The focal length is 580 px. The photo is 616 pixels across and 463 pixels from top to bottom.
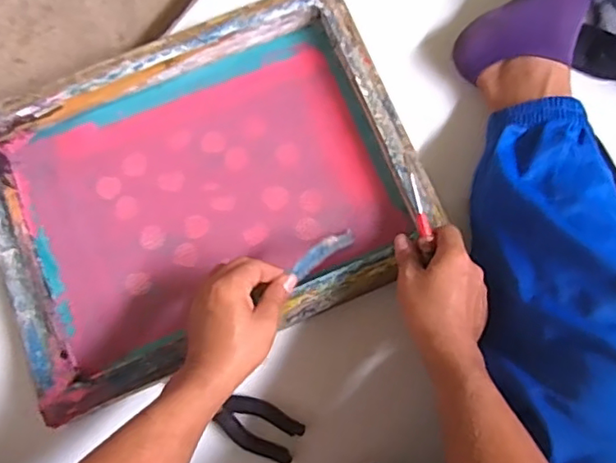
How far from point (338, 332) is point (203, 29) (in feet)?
1.22

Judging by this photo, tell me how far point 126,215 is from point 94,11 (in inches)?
12.63

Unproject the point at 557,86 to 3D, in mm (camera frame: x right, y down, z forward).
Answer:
(259, -150, 587)

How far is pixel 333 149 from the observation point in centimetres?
67.6

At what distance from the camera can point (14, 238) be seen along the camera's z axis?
0.66 metres

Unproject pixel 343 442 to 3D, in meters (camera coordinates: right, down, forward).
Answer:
(0.038, 0.220, 0.602)

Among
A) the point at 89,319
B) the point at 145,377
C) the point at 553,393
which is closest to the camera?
the point at 553,393

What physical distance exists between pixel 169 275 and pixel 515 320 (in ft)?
1.23

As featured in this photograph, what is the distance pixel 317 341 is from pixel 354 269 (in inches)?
3.53

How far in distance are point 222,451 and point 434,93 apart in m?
0.46

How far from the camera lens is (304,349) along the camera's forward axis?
0.62 meters

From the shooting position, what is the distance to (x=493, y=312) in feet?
1.76

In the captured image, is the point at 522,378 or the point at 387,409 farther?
the point at 387,409

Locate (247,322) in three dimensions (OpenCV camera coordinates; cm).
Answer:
(-5.4, 8.3, 53.3)

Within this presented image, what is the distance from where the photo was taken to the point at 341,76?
691mm

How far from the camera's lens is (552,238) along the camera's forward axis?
0.51 metres

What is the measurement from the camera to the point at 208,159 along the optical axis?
2.244 feet

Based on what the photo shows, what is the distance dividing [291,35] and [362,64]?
0.364 ft

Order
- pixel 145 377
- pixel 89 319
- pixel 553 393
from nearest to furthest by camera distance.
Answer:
1. pixel 553 393
2. pixel 145 377
3. pixel 89 319

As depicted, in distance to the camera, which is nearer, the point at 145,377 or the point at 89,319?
the point at 145,377

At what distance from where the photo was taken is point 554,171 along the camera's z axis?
0.54 metres

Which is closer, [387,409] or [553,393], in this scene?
[553,393]

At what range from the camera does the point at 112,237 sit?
678 millimetres
